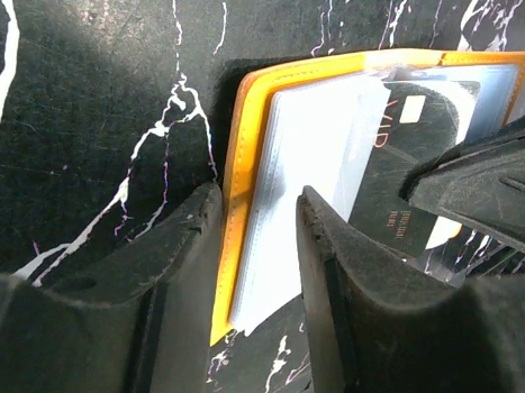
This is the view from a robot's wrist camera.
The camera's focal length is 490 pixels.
How far away from the viewer does the credit card at (394, 164) sit? Answer in meters.
=> 0.190 m
What's the sideways correction so the jaws line up with the card holder at (236, 184)? Answer in meters.
=> Left by 0.006 m
For alignment with the credit card at (394, 164), what lateral step should the arm take? Answer in meters.
=> Right by 0.054 m
